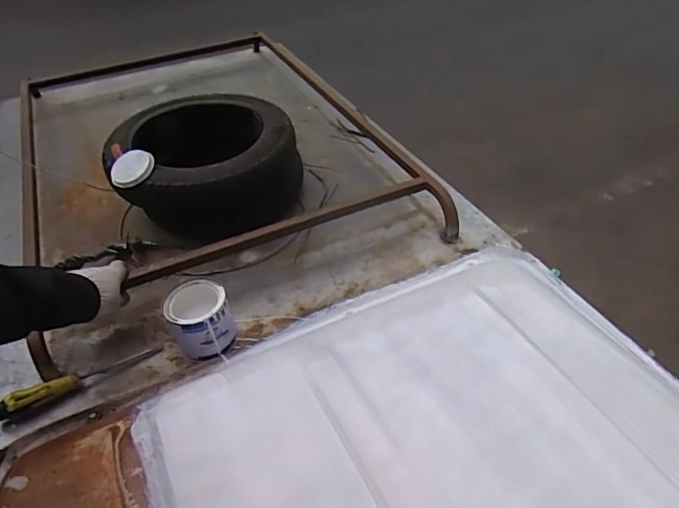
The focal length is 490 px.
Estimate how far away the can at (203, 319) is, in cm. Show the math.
Opposite edges: (186, 281), (211, 358)
Actual span ~ 12.1 cm
Span in the image = sqrt((211 - 186)**2 + (358 - 281)**2) = 81 px
Distance = focal length * actual span / span in the image = 490 * 12.1 / 81 = 73.2 cm
